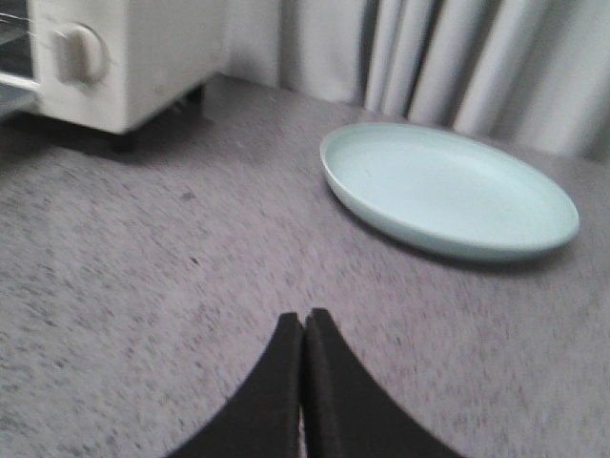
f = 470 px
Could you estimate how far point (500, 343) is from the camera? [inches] 10.2 inches
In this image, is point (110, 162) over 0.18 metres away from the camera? yes
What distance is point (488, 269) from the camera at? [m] 0.321 metres
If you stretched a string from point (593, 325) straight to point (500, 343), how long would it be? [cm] 7.4 centimetres
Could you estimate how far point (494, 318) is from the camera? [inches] 10.9 inches
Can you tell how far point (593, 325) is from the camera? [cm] 28.9 centimetres
